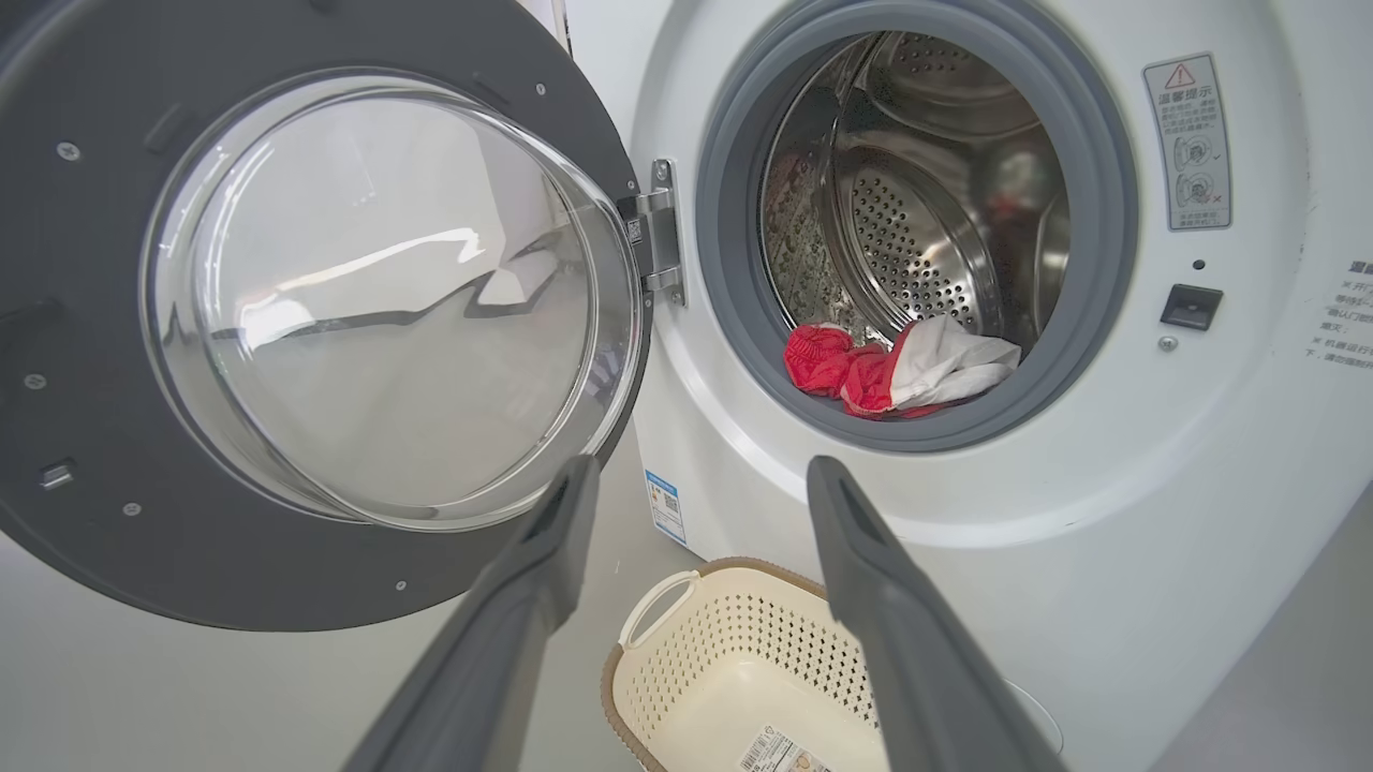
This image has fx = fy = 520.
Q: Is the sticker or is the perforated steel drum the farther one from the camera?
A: The perforated steel drum.
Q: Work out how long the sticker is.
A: Approx. 82 millimetres.
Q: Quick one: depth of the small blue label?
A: Approx. 727 millimetres.
